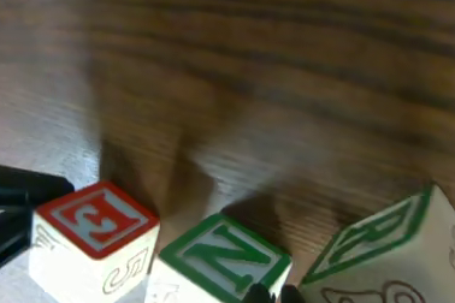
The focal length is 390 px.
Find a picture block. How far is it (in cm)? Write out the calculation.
Pixel: (95, 230)
Edges: (48, 293), (130, 197)
Apparent size = sqrt((130 - 48)^2 + (293 - 197)^2) = 126 px
Physical size ≈ 4.2 cm
Depth = focal length * physical size / apparent size = 390 * 4.2 / 126 = 13.0 cm
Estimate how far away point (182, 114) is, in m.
0.122
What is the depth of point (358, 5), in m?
0.089
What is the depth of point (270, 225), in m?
0.119
